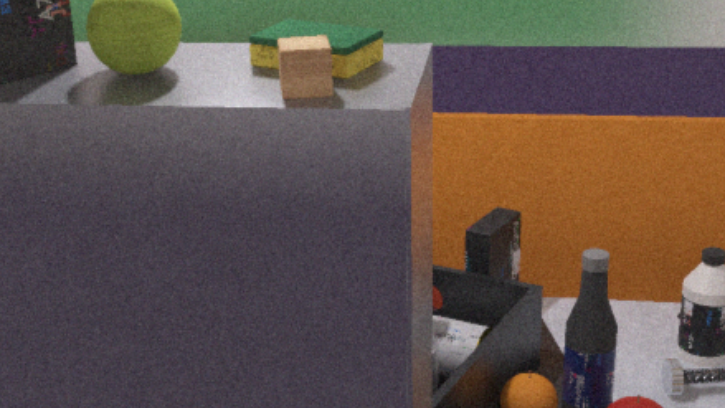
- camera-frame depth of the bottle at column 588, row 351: 1.53 m
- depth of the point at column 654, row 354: 1.76 m
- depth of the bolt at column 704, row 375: 1.65 m
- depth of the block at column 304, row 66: 0.93 m
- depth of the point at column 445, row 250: 2.06 m
